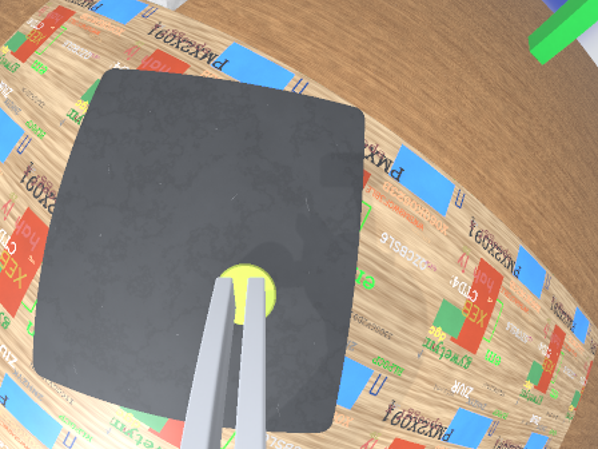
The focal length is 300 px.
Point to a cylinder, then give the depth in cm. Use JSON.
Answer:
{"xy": [240, 287], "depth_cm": 18.0}

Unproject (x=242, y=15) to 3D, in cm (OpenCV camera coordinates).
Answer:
(-22.6, -88.4, 103.5)

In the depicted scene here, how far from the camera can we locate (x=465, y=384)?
273 millimetres

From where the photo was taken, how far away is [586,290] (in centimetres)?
127.0

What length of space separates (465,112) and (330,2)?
2.739 feet

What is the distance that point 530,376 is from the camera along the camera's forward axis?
11.76 inches

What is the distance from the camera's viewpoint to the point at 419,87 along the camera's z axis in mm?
1160

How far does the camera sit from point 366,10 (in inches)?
47.29

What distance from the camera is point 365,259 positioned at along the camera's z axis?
27.0cm

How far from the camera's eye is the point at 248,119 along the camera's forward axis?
0.269 meters

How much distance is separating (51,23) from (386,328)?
0.552 metres

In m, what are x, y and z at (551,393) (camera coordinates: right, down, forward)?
(0.410, 0.275, 0.306)

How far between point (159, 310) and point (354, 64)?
1191 mm

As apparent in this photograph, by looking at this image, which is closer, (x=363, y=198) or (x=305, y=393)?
(x=305, y=393)

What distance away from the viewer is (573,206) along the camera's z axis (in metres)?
1.342

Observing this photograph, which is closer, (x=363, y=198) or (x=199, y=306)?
(x=199, y=306)

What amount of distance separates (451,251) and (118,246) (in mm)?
327
